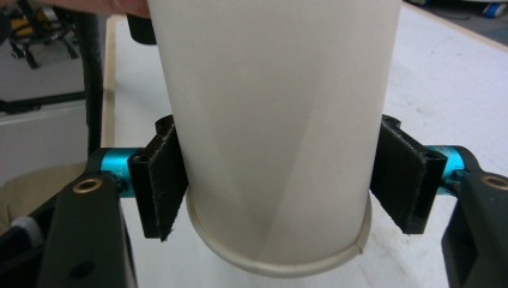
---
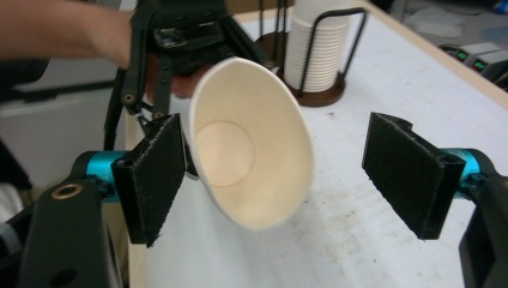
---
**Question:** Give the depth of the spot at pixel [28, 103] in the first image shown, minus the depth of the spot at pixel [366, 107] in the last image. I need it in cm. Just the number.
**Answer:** 85.3

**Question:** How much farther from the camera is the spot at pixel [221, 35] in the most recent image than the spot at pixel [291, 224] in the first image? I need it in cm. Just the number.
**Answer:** 12.0

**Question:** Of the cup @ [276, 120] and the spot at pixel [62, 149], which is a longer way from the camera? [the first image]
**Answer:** spot at pixel [62, 149]

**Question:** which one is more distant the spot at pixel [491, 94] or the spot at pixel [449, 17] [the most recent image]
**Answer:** spot at pixel [449, 17]

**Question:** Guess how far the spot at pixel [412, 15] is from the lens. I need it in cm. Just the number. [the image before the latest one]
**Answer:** 45.8

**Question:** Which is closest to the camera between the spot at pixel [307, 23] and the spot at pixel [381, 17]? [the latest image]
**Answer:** spot at pixel [307, 23]

